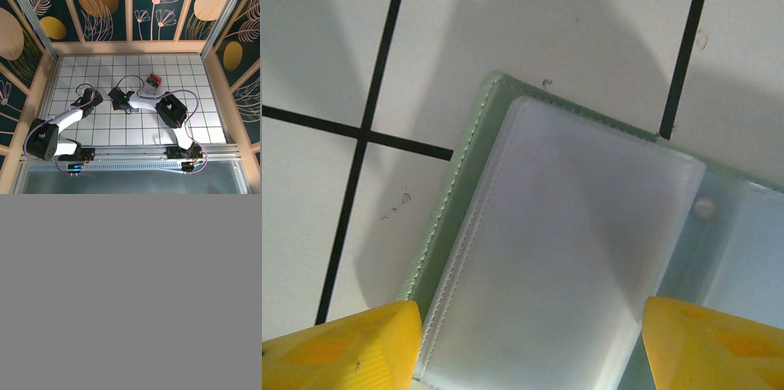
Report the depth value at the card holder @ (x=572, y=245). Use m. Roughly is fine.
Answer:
0.10 m
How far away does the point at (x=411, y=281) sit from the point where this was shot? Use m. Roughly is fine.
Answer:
0.11 m
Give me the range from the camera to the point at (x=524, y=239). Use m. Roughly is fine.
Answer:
0.10 m
